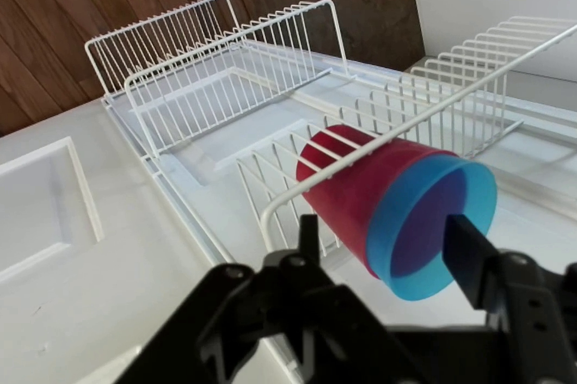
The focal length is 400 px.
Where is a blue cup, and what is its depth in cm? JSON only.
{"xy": [445, 186], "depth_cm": 19.7}
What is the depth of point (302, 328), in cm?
10.3
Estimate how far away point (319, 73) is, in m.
0.624
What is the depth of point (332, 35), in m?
1.094
